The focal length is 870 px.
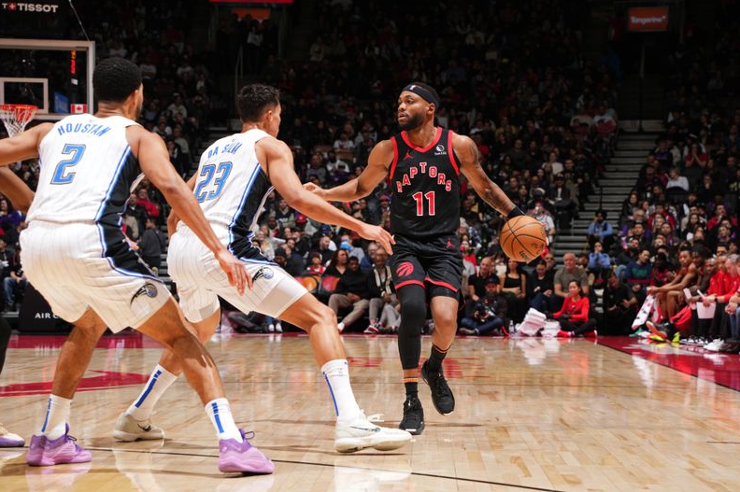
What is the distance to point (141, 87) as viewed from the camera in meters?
4.23

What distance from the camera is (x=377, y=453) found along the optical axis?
4.35m

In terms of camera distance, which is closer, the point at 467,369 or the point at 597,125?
the point at 467,369

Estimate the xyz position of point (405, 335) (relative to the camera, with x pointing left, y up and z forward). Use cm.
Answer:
(-21, -54, 525)

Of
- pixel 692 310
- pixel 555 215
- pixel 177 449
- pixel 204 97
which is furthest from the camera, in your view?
pixel 204 97

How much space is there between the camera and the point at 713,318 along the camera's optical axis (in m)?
12.3

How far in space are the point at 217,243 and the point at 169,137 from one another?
15.9 meters

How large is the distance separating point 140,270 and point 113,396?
281cm

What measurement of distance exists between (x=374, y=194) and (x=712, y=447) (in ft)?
43.2

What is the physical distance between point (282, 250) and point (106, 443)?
34.6 ft

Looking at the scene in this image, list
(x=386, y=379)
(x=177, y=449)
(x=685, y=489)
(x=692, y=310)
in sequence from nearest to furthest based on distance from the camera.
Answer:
(x=685, y=489) → (x=177, y=449) → (x=386, y=379) → (x=692, y=310)

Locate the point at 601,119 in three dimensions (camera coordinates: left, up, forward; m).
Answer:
(-5.37, 2.93, 20.26)

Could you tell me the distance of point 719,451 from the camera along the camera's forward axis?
4.42m

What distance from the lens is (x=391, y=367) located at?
8.78 metres

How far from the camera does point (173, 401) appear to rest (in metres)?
6.13

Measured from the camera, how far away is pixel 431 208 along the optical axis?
5520 mm

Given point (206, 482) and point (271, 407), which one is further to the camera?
point (271, 407)

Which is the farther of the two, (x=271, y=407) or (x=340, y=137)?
(x=340, y=137)

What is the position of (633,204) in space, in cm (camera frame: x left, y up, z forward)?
(-514, 80, 1704)

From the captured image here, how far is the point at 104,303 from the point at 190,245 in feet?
2.33

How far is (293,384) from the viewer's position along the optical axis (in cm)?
733

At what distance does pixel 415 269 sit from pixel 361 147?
1409 centimetres

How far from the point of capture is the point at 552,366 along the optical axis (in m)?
9.03
